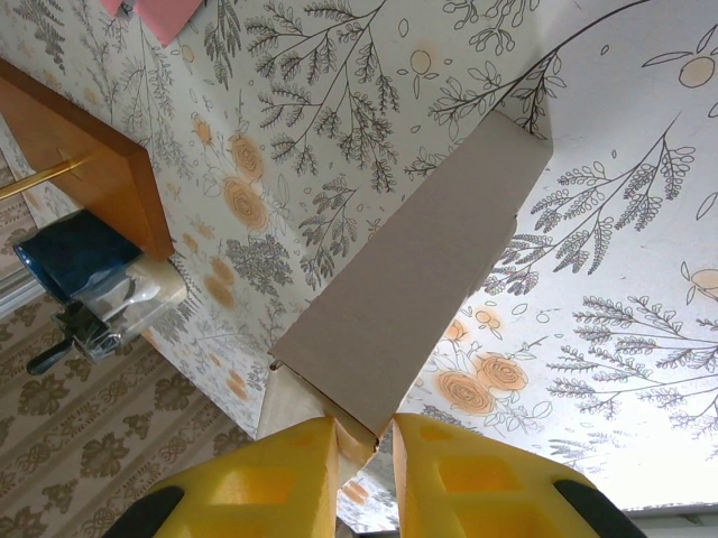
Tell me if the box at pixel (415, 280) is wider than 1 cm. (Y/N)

Y

